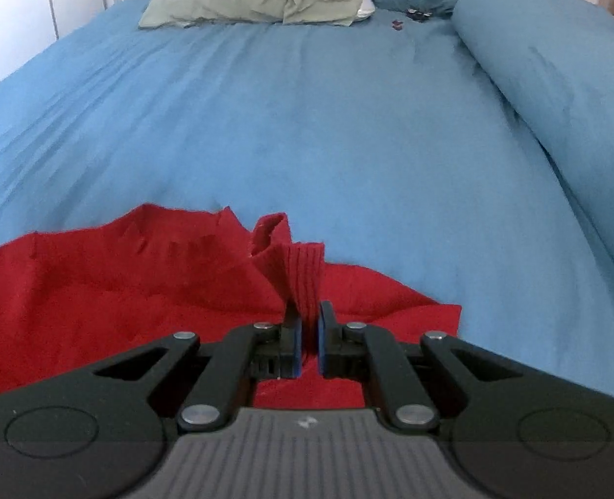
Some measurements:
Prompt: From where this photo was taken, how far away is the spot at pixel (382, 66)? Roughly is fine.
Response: 24 inches

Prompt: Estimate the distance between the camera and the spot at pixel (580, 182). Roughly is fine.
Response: 14 inches

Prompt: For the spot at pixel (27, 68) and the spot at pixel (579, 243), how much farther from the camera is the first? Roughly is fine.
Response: 13 inches

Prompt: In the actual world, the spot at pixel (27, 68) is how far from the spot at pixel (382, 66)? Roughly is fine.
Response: 34 inches

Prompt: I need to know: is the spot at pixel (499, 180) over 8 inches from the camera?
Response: yep

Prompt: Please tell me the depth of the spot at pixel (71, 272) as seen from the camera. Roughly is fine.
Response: 11 inches

